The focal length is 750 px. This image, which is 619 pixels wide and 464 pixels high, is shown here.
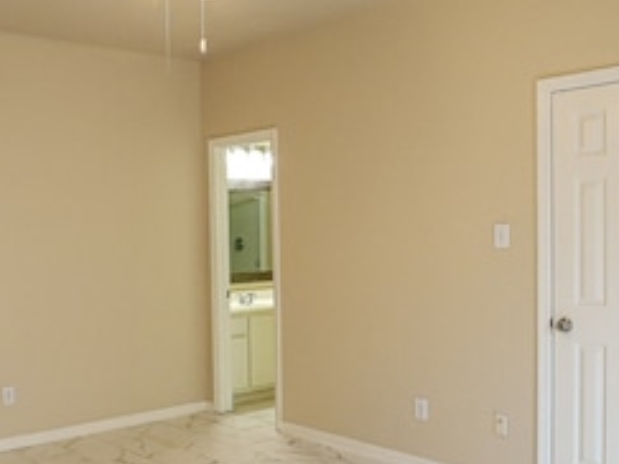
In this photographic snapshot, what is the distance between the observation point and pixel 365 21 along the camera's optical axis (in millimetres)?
4625

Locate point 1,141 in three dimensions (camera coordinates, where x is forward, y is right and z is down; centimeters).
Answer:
(463, -202, -59)

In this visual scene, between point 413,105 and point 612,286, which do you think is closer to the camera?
point 612,286

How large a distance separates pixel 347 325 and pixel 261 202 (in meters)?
2.65

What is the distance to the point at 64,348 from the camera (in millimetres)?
4931

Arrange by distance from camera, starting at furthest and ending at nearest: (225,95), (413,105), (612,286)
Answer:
(225,95), (413,105), (612,286)

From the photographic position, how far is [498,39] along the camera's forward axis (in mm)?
4071

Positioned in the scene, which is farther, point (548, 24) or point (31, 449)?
point (31, 449)

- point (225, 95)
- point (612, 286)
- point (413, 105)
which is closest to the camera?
point (612, 286)

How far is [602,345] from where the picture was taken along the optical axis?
12.4 ft

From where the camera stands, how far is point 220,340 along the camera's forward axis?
18.9 ft

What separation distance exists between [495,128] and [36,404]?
332 centimetres

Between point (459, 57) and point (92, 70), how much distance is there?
2.49 metres

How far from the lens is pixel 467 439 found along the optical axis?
166 inches

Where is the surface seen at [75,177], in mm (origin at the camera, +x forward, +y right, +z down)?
(5019, -1644, -380)

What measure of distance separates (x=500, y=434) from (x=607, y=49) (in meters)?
1.97

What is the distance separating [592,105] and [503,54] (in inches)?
20.9

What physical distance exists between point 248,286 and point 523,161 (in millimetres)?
2952

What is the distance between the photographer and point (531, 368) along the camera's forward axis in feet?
13.1

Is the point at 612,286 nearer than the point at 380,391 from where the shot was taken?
Yes

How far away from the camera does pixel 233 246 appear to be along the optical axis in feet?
23.6

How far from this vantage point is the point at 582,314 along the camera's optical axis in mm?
3850

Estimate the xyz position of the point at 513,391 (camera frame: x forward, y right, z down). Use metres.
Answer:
(4.06, 1.03, 0.83)
